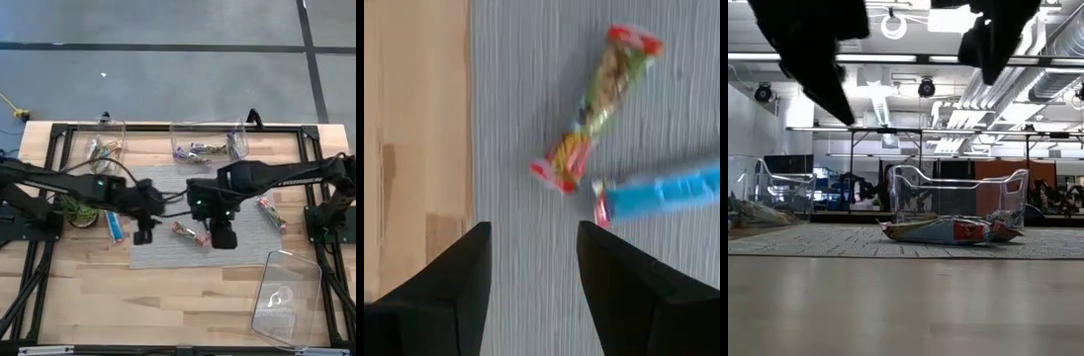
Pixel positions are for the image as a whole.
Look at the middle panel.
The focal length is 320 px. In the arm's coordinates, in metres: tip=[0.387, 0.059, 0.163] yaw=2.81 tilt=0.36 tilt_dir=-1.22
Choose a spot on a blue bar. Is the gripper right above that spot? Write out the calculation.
Blue bar: at (686, 188)
Going straight down, the gripper lands at: (559, 187)
Offset right in the picture ~ 0.093 m
Offset up in the picture ~ 0.001 m
Picture right, in the arm's axes = (cos(yaw), sin(yaw)) = (cos(2.81), sin(2.81)) = (-0.946, 0.326)
Picture up, in the arm's axes = (-sin(yaw), cos(yaw)) = (-0.326, -0.946)
Move = offset right * picture right + offset up * picture up = 0.093 * (-0.946, 0.326) + 0.001 * (-0.326, -0.946) = (-0.088, 0.029) m
Goal = tip + move = (0.387, 0.059) + (-0.088, 0.029) = (0.299, 0.088) m
Length of the move = sqrt((-0.088)**2 + 0.029**2) = 0.093 m
Lined up (within 0.02 m)? 0.093 >= 0.02, so no
